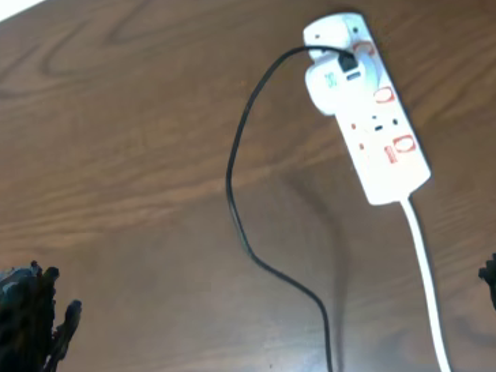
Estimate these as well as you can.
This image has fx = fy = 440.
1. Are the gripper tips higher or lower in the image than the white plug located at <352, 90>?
lower
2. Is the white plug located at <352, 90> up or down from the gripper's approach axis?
down
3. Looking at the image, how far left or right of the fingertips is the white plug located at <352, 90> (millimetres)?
92 mm to the right
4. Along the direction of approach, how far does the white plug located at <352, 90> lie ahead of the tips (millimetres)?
340 mm
